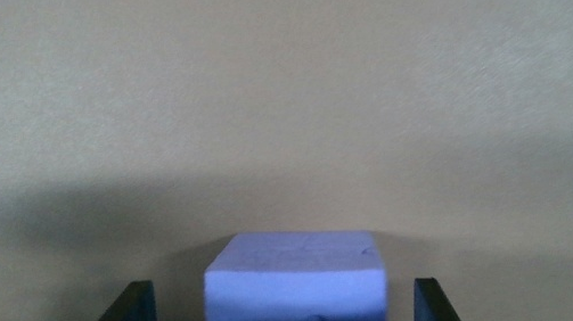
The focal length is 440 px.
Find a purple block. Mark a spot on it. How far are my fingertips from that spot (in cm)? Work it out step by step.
Where the fingertips would meet: pixel (285, 285), depth: about 16.4 cm
Purple block: pixel (295, 311), depth: about 14.0 cm
Ahead = object depth - fingertip depth = 14.0 - 16.4 = -2.4 cm
Right of the fingertips: about 0.5 cm
Down from the fingertips: about 0.0 cm
Total distance = sqrt(ahead^2 + right^2 + down^2) = sqrt((-2.4)^2 + 0.5^2 + 0.0^2) = 2.5 cm
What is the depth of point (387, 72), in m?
0.20
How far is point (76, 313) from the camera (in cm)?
20.3
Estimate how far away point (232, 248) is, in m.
0.17
